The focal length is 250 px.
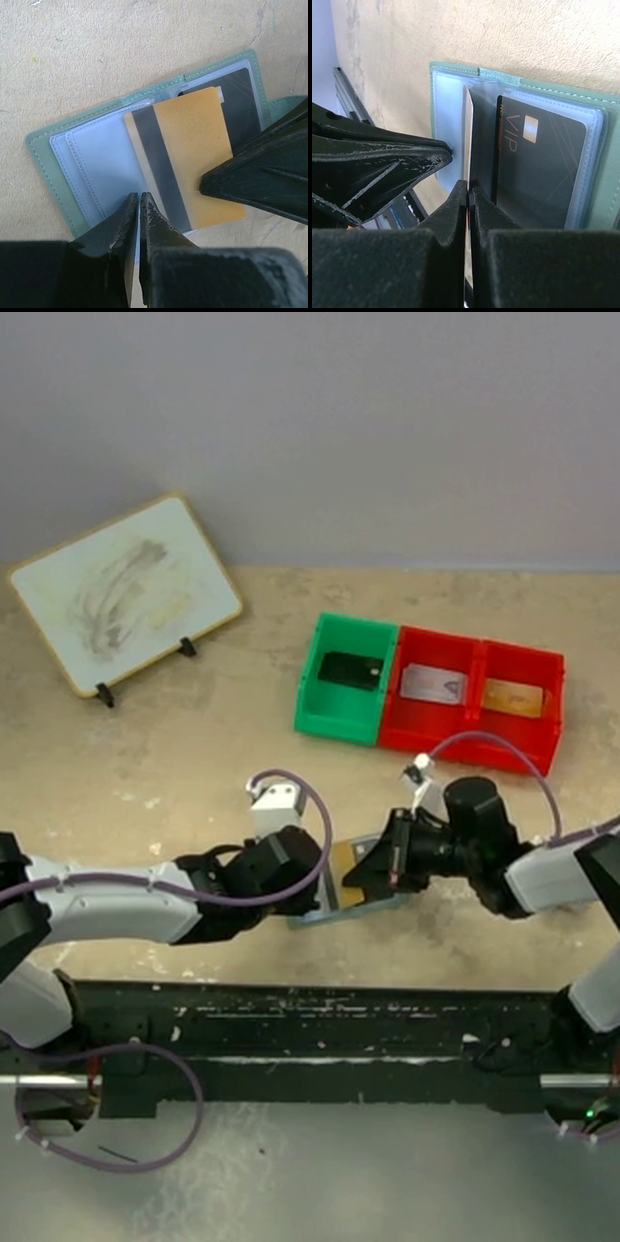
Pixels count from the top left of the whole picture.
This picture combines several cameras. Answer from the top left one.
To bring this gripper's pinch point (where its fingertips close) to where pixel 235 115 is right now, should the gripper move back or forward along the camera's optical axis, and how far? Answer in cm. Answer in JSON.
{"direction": "forward", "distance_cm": 2.4}

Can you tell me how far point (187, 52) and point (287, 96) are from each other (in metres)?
0.096

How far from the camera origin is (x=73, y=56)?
0.140 meters

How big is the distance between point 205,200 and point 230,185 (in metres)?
0.024

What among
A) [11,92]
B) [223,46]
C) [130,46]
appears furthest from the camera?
[223,46]

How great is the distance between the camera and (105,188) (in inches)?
5.78

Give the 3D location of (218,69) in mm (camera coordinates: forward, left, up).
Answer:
(170, -43, 57)

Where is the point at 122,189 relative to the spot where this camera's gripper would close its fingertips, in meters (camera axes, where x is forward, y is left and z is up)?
(0.002, 0.010, 0.005)

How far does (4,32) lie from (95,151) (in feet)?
0.250

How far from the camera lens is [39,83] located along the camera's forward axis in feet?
0.444

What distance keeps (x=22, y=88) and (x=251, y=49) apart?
15.7cm

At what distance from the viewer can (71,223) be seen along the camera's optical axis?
0.147 metres

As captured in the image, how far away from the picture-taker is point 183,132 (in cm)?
15.0

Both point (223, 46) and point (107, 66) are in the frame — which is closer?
point (107, 66)

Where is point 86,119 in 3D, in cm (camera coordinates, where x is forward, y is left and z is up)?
(14.5, 3.9, 2.0)

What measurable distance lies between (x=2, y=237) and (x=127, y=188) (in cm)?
7.5

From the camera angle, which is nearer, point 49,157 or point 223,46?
point 49,157

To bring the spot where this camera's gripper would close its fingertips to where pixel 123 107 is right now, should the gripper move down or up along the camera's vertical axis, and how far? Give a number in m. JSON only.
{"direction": "up", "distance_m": 0.054}

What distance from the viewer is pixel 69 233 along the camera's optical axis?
0.150m

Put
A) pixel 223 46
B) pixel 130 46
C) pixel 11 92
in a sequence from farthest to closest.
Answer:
1. pixel 223 46
2. pixel 130 46
3. pixel 11 92

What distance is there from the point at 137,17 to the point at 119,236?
0.130 meters

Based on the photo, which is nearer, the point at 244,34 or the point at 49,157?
the point at 49,157

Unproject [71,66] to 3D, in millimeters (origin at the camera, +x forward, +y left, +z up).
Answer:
(140, 47, 49)

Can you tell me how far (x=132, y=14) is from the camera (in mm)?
149

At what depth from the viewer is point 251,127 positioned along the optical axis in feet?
0.582

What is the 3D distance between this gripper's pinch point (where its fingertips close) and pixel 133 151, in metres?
0.028

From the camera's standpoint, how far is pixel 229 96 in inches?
6.62
